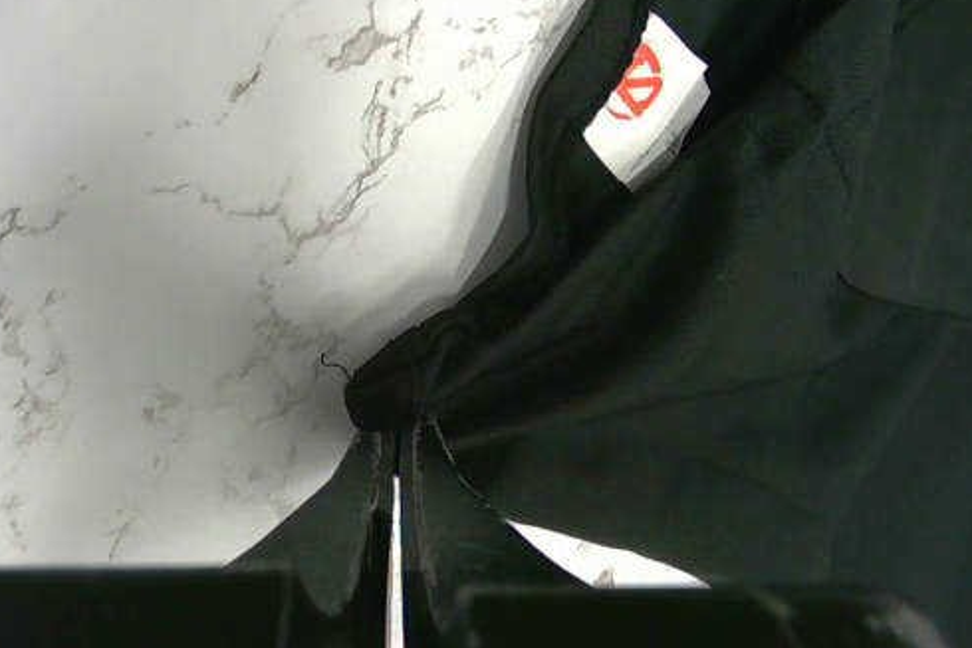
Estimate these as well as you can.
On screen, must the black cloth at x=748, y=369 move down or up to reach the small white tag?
up
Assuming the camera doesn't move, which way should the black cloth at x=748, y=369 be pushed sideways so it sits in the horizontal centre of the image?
left
